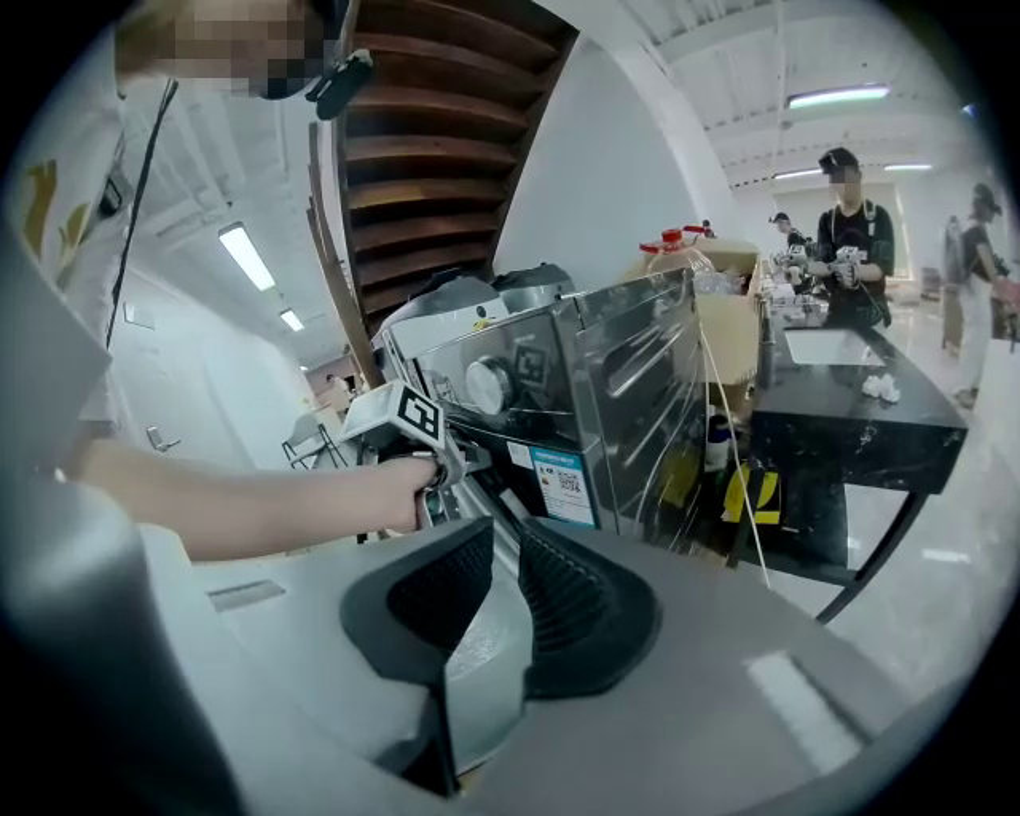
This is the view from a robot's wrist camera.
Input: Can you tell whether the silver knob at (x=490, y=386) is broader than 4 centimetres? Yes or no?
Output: yes
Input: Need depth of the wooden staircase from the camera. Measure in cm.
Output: 108.3 centimetres from the camera.
